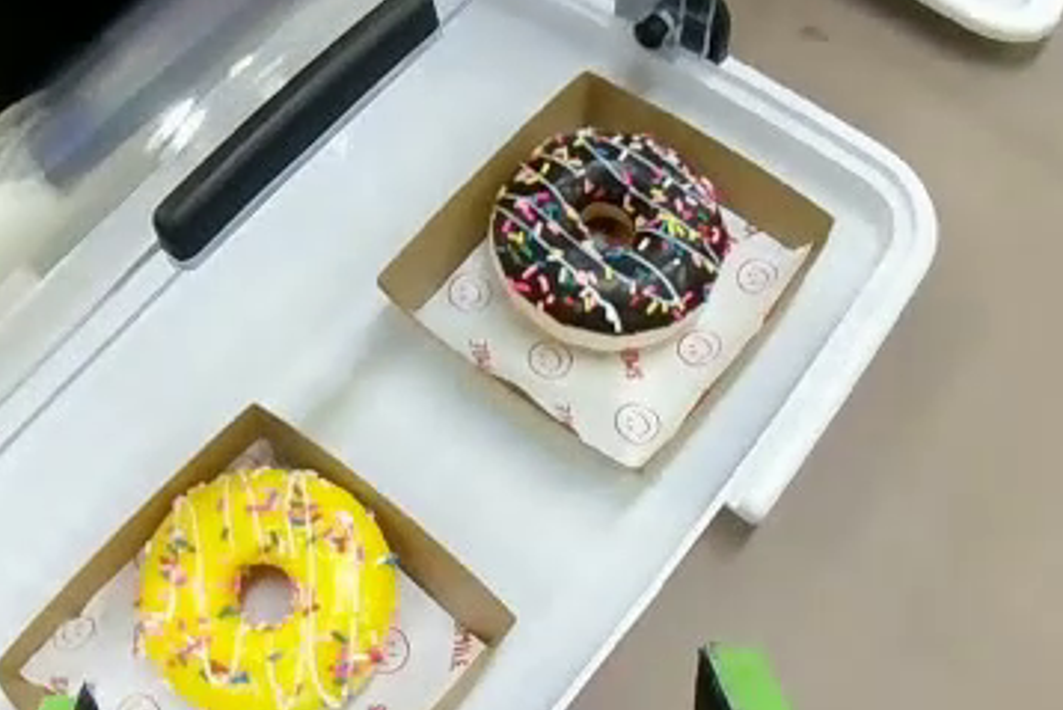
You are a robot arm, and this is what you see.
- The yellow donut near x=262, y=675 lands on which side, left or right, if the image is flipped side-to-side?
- right
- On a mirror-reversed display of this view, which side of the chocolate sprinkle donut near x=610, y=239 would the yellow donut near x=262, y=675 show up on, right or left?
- right
